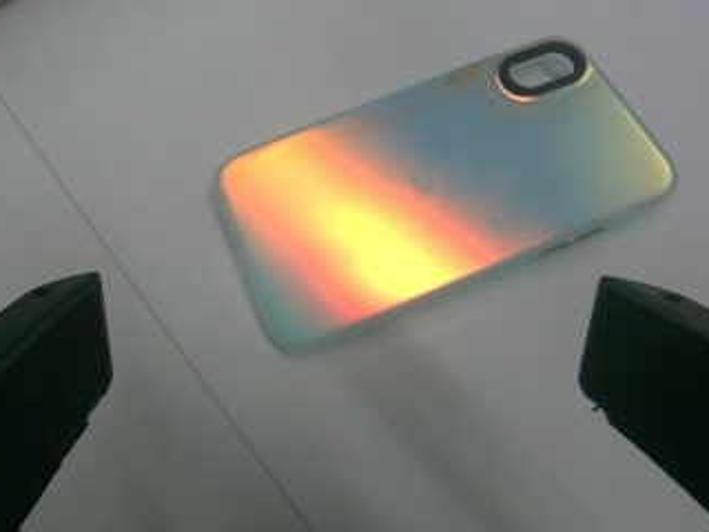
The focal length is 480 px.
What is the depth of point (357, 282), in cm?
16.4
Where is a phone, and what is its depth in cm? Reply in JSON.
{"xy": [466, 174], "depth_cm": 17.4}
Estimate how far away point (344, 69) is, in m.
0.19
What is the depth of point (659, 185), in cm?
16.7
